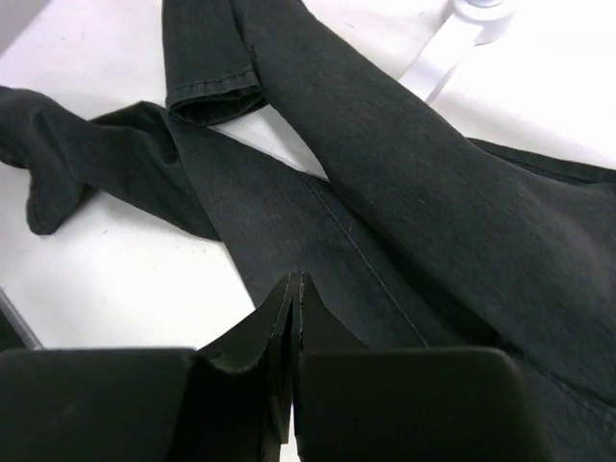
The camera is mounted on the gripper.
which one is more distant pixel <85, 267> or the leg at <404, 164>

Pixel <85, 267>.

From pixel <401, 128>, how far is the leg at <404, 164>?

2.4 centimetres.

Depth to pixel <560, 133>, please.

29.1 centimetres.

